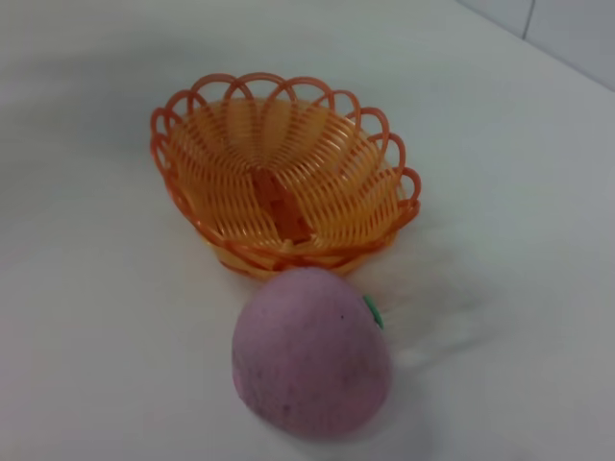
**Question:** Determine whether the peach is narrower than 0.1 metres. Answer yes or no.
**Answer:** yes

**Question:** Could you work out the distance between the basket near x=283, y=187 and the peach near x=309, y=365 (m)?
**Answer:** 0.144 metres

